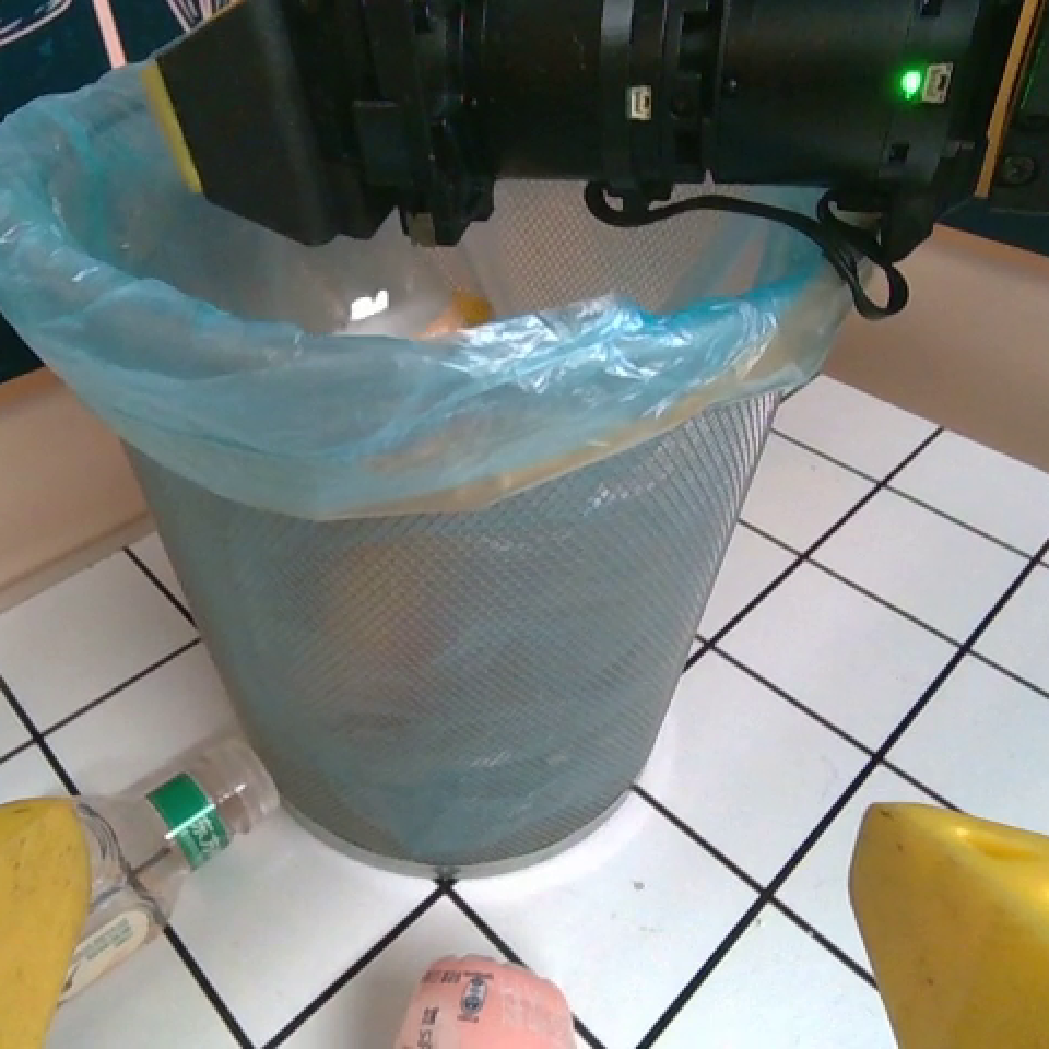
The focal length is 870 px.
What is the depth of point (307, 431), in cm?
17.8
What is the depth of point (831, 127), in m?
0.18
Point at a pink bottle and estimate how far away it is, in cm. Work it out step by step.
Location: (484, 1010)
Edges: (409, 1002), (567, 1002)
Size in pixels = 567 - 409 = 158 px
True size ≈ 5.4 cm
Depth = focal length * true size / size in pixels = 870 * 5.4 / 158 = 29.7 cm
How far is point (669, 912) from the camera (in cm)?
37.2
